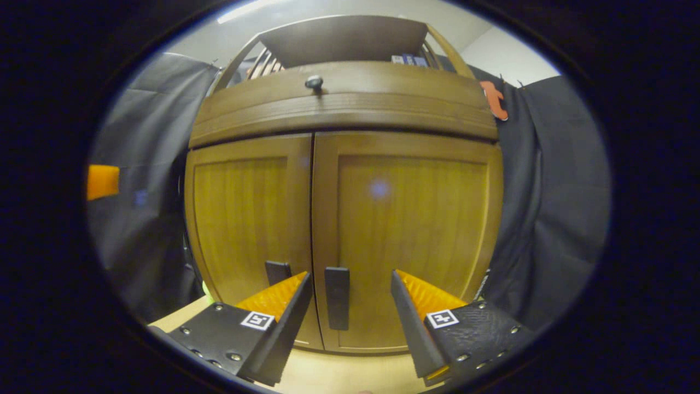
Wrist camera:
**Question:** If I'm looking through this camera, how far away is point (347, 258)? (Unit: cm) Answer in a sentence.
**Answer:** Measured from the camera, point (347, 258) is 20.9 cm away.

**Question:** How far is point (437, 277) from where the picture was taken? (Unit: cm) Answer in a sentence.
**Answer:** The distance between the lens and point (437, 277) is 20.7 cm.

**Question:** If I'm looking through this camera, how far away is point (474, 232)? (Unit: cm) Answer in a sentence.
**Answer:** The z-distance from the camera to point (474, 232) is 19.6 cm.

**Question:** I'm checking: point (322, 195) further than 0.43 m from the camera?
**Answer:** nope

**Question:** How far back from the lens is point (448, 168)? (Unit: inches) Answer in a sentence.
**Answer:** In camera coordinates, point (448, 168) has a depth of 7.4 in.

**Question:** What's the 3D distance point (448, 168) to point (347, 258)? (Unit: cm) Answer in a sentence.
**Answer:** The segment joining point (448, 168) and point (347, 258) has a length of 17.9 cm.

